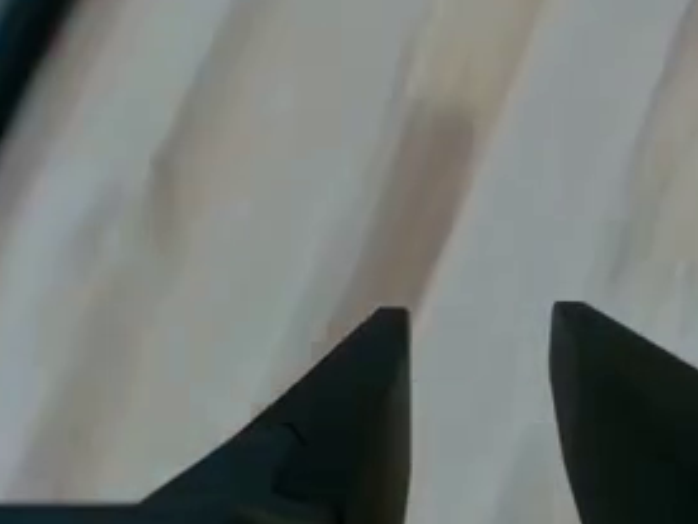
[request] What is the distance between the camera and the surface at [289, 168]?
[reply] About 28.3 cm.
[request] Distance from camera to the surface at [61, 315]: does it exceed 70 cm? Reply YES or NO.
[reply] NO.
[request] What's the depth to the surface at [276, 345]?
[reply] About 26.6 cm.
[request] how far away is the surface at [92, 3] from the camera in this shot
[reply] About 36.4 cm.
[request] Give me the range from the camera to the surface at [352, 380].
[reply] About 8.3 cm.
